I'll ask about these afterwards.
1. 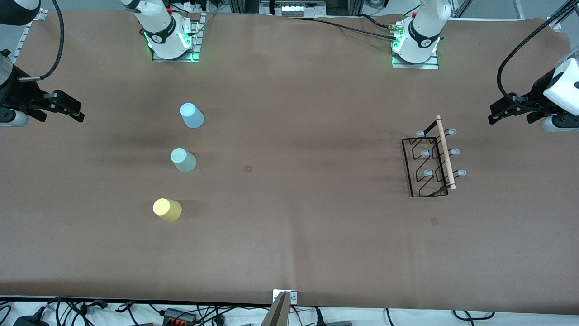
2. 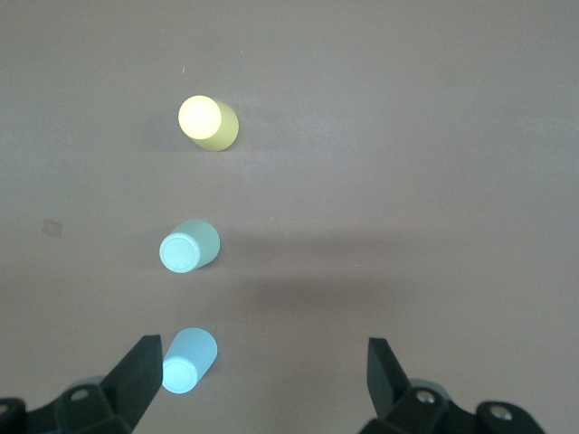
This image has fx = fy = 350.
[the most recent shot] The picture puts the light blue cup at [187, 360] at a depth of 19.4 inches.
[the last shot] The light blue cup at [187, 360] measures 2.6 inches across.
